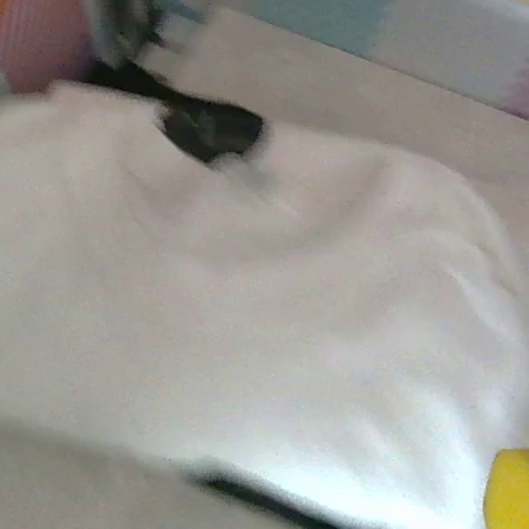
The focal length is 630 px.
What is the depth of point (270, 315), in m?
0.270
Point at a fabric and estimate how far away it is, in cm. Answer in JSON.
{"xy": [298, 322], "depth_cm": 26.7}
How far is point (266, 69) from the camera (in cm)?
40.0
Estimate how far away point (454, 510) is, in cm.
24.7
